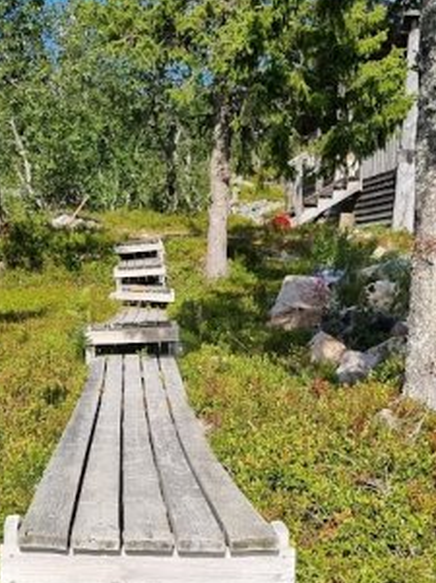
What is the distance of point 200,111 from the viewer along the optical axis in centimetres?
2538

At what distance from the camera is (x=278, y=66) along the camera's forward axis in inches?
671

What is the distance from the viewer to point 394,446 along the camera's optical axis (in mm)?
7054

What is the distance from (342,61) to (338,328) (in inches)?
144

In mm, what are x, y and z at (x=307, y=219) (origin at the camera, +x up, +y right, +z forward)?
(2297, 2971, 29255)

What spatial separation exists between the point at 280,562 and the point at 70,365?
8126mm

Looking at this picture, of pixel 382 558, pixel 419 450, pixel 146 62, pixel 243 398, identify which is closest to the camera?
pixel 382 558

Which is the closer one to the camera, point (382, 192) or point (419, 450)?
point (419, 450)

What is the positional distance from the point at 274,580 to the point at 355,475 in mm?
2522

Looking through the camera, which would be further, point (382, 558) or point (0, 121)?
point (0, 121)

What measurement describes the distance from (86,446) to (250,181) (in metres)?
54.7

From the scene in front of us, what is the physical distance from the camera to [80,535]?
4248mm

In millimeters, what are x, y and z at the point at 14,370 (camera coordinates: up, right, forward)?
(-1063, -2726, 11107)

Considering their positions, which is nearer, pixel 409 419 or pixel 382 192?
pixel 409 419

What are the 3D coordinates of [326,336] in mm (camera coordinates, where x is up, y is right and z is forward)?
(-627, 1463, 11505)

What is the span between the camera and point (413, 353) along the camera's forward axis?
27.6ft

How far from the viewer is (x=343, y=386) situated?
9.06m

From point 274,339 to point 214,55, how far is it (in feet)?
25.5

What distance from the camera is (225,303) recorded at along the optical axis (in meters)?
16.8

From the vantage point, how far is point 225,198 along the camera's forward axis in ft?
63.7

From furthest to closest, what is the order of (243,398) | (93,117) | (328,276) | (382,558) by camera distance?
1. (93,117)
2. (328,276)
3. (243,398)
4. (382,558)

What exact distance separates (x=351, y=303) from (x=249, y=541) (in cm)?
952

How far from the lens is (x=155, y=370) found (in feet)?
34.5
